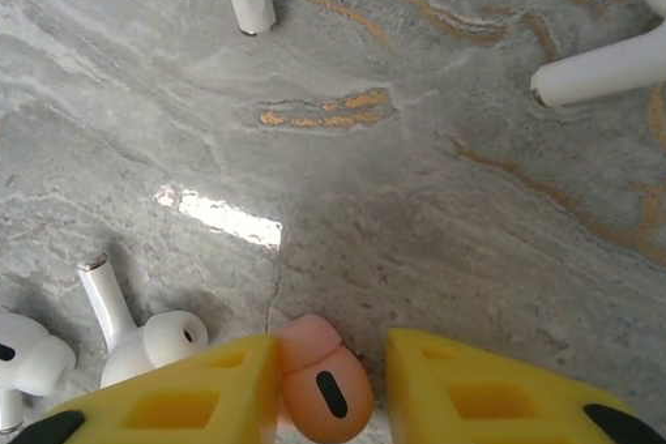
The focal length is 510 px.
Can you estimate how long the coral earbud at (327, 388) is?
Around 2.1 cm.

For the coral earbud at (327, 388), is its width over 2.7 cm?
No.

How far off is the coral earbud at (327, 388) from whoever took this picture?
Around 8.3 cm.

